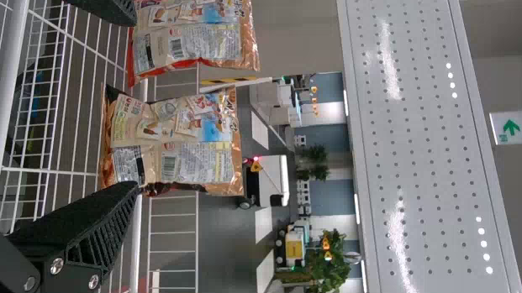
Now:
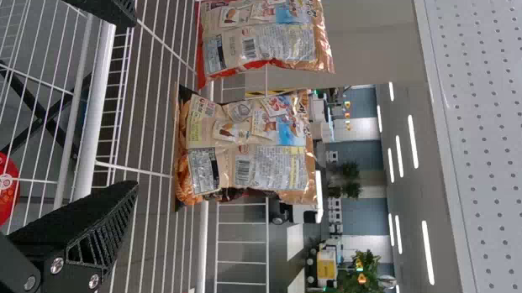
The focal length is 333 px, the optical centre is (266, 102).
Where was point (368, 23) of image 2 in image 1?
[324, 12]
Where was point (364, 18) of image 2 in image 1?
[320, 7]
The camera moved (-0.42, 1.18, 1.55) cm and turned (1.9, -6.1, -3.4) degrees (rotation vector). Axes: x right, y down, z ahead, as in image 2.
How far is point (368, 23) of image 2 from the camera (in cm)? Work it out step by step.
Same point in image 1: (324, 12)
Lens distortion: small
Corrected for the turn = (324, 12) rotated by (-1.9, 6.1, 3.4) degrees = (366, 26)
Shift in y = 26 - 23 = 3 px, too small to triangulate
Estimated depth: about 161.5 cm
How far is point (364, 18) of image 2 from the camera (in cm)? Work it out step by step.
Same point in image 1: (320, 7)
Lens distortion: small
Corrected for the turn = (320, 7) rotated by (-1.9, 6.1, 3.4) degrees = (362, 21)
Shift in y = 21 - 18 = 3 px, too small to triangulate
Estimated depth: about 162.8 cm
